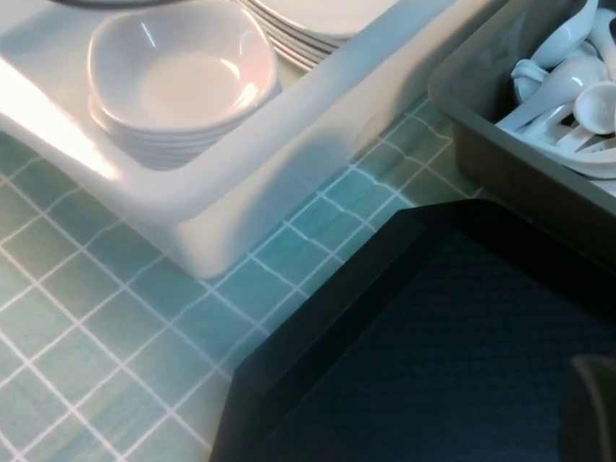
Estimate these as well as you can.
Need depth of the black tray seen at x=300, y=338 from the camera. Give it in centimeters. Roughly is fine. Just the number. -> 43
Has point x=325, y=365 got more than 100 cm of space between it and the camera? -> No
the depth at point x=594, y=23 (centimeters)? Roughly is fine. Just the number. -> 56
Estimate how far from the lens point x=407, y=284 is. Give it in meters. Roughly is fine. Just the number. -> 0.48
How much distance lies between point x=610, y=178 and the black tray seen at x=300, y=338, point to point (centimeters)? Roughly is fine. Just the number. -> 26
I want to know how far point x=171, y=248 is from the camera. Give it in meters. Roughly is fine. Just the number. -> 0.47
